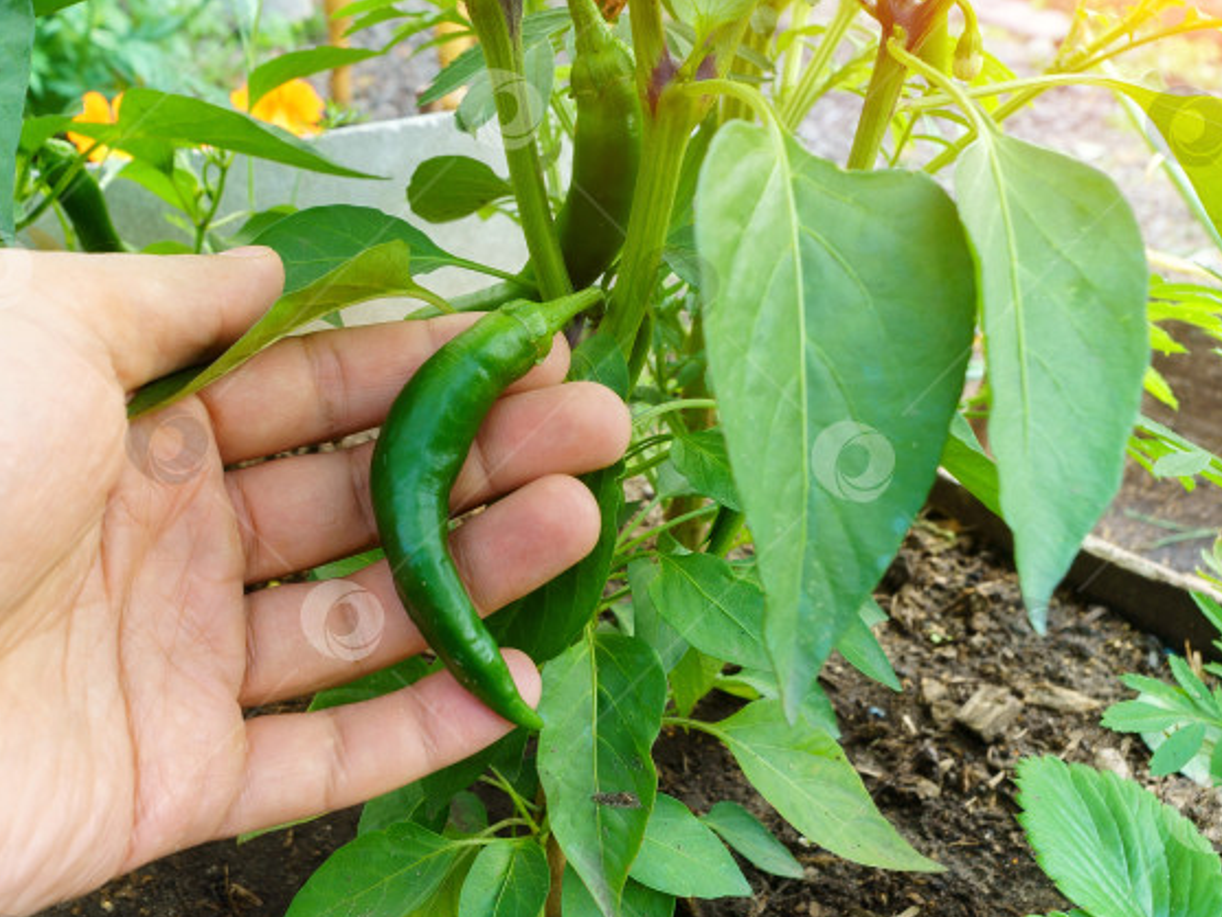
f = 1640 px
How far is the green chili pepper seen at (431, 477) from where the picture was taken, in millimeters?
381 mm.
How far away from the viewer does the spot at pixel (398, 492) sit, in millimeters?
380 mm.
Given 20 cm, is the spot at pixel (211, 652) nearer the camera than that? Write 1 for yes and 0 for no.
0
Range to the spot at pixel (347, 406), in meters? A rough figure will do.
0.45 m.
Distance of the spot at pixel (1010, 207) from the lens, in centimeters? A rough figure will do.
29 cm.
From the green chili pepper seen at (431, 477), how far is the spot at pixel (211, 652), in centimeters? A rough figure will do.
10 cm.
